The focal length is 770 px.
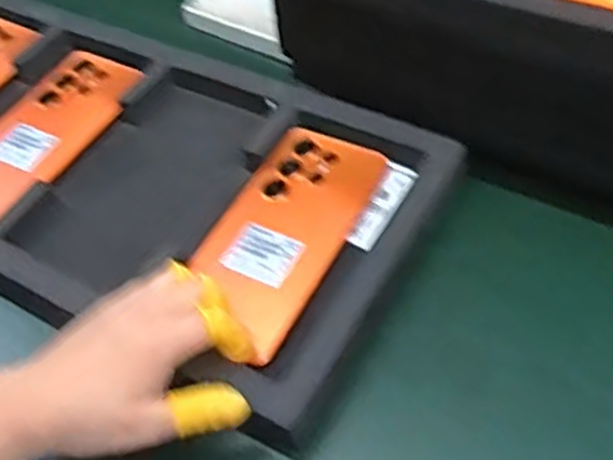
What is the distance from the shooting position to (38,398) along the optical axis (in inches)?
14.84

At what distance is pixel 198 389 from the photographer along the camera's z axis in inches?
15.50

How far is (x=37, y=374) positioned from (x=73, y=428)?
0.03 m

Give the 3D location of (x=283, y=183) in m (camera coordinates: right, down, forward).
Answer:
(-0.015, -0.032, 0.509)

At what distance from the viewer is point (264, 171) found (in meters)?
0.51

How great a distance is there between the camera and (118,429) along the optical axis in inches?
15.11

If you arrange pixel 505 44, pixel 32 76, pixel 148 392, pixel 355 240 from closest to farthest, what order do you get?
pixel 148 392 → pixel 505 44 → pixel 355 240 → pixel 32 76

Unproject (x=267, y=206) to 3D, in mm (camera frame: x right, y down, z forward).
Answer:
(-26, -16, 501)

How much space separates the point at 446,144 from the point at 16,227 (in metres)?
0.29

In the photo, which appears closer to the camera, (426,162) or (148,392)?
(148,392)

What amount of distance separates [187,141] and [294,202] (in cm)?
10.0

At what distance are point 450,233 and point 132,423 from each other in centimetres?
22.3

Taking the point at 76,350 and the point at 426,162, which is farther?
the point at 426,162

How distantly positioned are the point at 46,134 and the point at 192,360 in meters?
0.26

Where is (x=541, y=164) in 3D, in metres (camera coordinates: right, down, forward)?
(0.151, -0.043, 0.494)

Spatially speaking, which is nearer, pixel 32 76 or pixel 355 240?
pixel 355 240

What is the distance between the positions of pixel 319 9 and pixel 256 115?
10.4 centimetres

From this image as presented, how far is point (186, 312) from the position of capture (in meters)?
0.40

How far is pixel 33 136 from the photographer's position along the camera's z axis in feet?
1.88

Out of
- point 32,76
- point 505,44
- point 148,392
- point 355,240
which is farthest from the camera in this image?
point 32,76

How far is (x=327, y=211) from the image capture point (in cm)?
49.6

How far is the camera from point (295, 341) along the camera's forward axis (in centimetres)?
43.6

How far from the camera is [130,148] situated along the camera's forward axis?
21.98 inches
